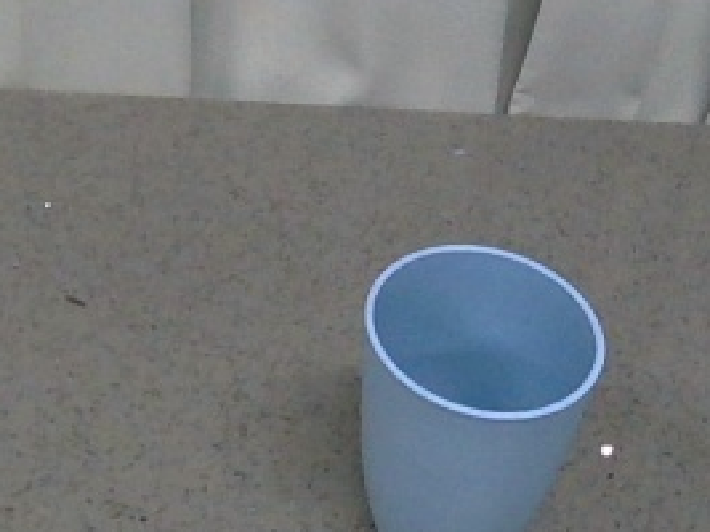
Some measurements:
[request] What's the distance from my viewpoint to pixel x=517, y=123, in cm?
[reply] 64.9 cm
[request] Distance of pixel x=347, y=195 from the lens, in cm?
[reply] 57.8 cm
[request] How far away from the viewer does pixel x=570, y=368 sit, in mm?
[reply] 372 mm
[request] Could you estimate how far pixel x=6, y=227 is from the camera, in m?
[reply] 0.527 m
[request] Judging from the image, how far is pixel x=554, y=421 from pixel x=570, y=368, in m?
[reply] 0.045 m
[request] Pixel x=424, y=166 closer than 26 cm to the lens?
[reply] Nope
